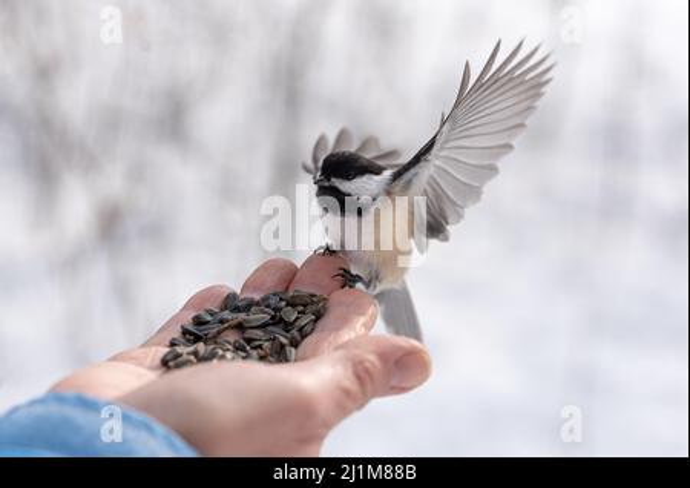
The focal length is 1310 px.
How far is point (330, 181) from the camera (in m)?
0.393
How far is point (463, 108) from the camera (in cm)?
38.2
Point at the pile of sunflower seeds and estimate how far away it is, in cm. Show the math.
Location: (249, 327)
Edge pixels: (163, 356), (325, 309)
Span in pixels = √((325 − 163)² + (356 − 309)²) = 169 px
Physical span ≈ 4.7 cm
Depth = focal length × physical span ÷ span in pixels = 1310 × 4.7 ÷ 169 = 36.4 cm
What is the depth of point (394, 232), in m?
0.400
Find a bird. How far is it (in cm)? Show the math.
Location: (422, 175)
Edge pixels: (339, 276), (538, 46)
Span in pixels = √((538 − 339)² + (276 − 46)²) = 304 px
Physical span ≈ 9.2 cm
Depth = focal length × physical span ÷ span in pixels = 1310 × 9.2 ÷ 304 = 39.6 cm
